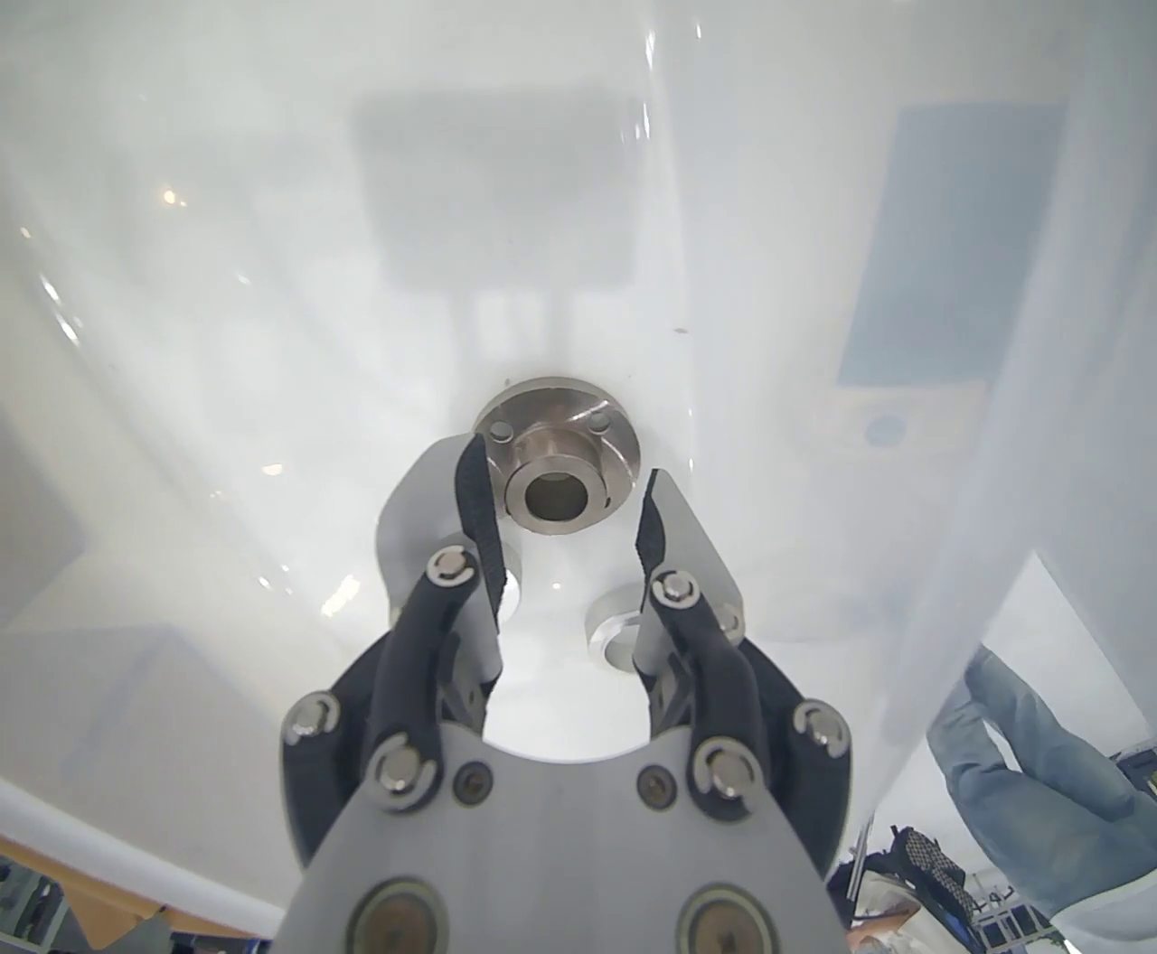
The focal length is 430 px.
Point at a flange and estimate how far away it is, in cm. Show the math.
Pixel: (617, 442)
Opposite edges: (536, 379), (586, 528)
Apparent size = √((586 - 536)² + (528 - 379)²) = 157 px
True size ≈ 4.9 cm
Depth = focal length × true size / apparent size = 430 × 4.9 / 157 = 13.4 cm
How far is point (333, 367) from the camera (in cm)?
12.8
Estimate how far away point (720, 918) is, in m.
0.05
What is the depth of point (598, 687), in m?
0.23
